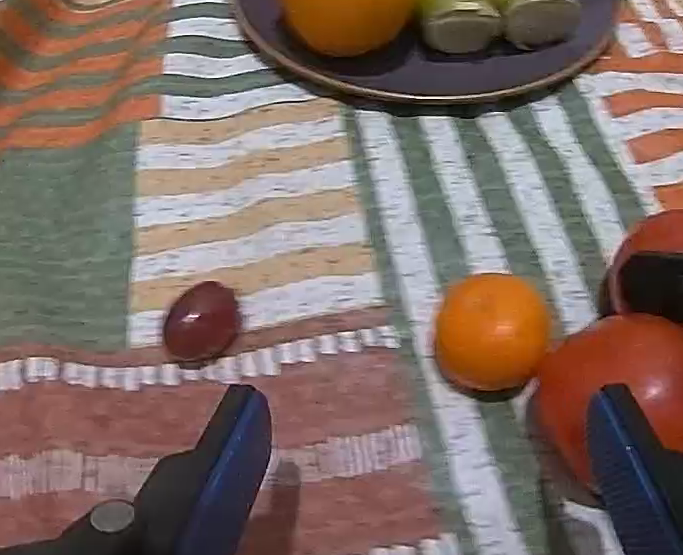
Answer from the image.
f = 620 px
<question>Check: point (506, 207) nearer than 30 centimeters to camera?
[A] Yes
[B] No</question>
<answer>A</answer>
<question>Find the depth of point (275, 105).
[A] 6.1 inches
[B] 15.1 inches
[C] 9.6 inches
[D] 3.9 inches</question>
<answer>C</answer>
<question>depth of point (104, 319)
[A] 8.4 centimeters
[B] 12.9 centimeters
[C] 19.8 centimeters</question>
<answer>C</answer>
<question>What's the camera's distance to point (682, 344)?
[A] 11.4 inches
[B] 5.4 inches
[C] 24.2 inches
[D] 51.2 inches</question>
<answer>B</answer>
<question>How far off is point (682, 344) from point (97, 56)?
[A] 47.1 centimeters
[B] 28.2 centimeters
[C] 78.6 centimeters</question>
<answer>B</answer>
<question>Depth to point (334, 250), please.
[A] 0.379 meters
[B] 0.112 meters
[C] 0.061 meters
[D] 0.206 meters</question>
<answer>D</answer>
